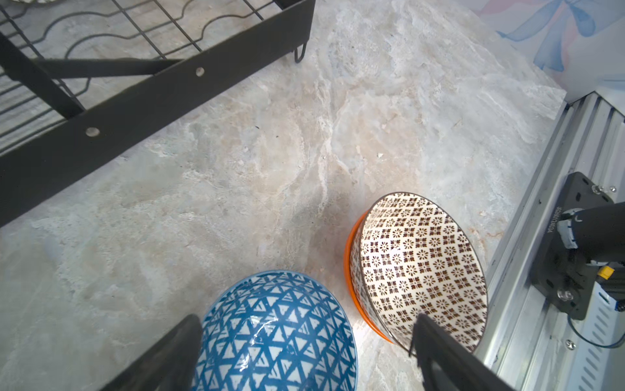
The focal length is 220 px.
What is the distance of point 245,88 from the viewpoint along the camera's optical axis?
0.27 m

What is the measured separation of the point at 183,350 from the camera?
3.16 inches

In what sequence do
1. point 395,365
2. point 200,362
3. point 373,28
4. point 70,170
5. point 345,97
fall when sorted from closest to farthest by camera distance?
1. point 200,362
2. point 70,170
3. point 395,365
4. point 345,97
5. point 373,28

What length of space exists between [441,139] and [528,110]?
0.19m

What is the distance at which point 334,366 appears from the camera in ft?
0.57

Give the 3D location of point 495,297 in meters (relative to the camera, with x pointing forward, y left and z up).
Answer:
(0.258, -0.222, -0.107)

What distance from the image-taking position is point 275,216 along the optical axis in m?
0.23

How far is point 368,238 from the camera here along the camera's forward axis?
8.36 inches

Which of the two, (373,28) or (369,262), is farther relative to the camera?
(373,28)

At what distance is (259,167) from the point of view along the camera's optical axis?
247 millimetres

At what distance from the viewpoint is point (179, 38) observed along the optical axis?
26.8cm

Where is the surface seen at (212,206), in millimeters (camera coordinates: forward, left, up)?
(226, 98, -7)

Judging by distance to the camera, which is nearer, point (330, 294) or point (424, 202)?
point (330, 294)

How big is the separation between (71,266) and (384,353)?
0.29 m

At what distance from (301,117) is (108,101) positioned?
7.18 inches

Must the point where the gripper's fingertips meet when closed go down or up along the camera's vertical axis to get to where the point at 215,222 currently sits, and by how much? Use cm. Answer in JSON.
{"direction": "up", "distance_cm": 3.0}

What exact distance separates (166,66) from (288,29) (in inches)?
5.11

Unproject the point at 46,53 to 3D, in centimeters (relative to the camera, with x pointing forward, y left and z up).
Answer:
(23.1, 27.5, 14.5)

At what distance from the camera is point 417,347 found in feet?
0.30

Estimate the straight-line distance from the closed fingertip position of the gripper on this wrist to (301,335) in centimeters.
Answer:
12.0

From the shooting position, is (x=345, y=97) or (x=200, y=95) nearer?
(x=200, y=95)

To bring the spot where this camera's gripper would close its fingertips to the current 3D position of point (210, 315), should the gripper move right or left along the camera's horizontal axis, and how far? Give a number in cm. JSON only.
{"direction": "left", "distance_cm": 6.6}

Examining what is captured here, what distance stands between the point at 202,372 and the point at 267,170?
0.572ft

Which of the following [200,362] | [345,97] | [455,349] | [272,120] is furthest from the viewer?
[345,97]

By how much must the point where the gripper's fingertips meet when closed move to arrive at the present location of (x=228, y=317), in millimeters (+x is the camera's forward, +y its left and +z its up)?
(82, 63, -37)

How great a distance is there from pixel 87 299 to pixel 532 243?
0.50m

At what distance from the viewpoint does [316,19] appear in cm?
32.8
